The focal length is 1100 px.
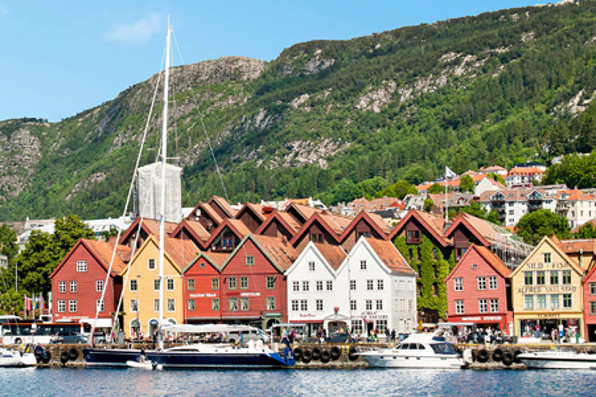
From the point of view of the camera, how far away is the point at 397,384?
8092cm

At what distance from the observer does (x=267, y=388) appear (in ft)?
256

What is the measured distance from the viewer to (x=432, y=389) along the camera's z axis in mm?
77459

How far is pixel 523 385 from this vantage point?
8009 centimetres

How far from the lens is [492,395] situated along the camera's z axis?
241 ft
